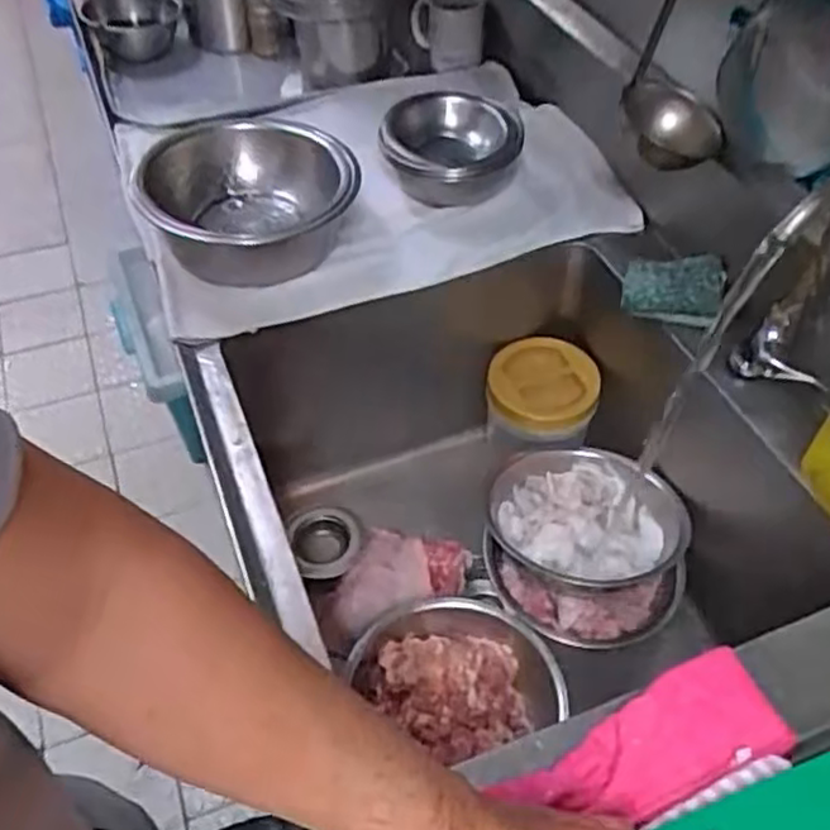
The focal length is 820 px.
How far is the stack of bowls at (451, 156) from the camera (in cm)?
103.5
